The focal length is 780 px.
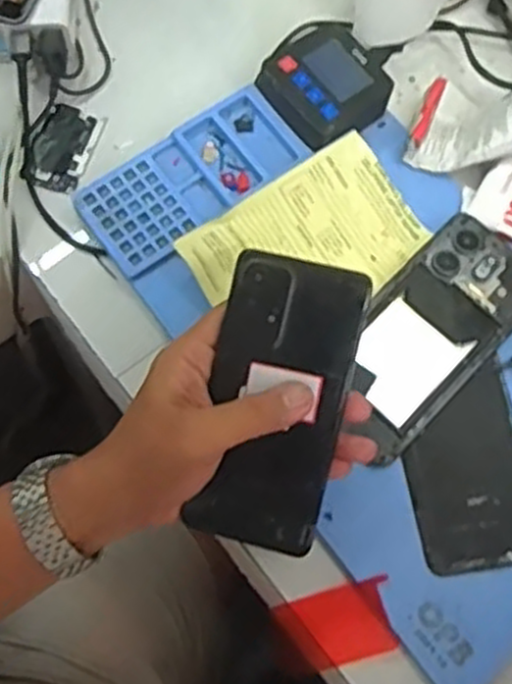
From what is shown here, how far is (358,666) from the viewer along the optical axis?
1.450 feet

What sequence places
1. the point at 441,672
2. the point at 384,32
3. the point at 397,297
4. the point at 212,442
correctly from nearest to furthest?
1. the point at 212,442
2. the point at 441,672
3. the point at 397,297
4. the point at 384,32

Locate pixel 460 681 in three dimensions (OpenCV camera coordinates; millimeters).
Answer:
(112, 187, 436)

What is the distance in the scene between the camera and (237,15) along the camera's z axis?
22.60 inches

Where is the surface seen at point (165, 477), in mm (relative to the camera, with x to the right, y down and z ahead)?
(-47, 69, 397)

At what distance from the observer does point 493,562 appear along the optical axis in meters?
0.457

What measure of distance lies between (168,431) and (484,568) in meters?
0.203

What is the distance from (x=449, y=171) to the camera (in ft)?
1.735

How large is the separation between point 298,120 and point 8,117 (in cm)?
19.6

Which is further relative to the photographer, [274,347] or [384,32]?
[384,32]

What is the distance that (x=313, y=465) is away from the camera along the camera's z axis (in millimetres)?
419

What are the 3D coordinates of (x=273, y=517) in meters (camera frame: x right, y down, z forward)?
(0.009, 0.095, 0.423)

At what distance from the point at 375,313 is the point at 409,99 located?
0.178m

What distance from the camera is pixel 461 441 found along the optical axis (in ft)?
1.560

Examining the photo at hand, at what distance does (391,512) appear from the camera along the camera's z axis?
46.0cm

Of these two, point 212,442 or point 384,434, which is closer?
point 212,442

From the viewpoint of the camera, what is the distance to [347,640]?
445 mm

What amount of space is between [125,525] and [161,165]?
0.234 m

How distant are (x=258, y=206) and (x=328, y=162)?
5.6cm

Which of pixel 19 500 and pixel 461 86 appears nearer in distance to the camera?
pixel 19 500

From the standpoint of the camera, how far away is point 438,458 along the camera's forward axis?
1.548ft

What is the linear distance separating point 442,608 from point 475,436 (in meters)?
0.102

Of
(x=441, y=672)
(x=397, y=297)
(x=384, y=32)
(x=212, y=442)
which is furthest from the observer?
(x=384, y=32)
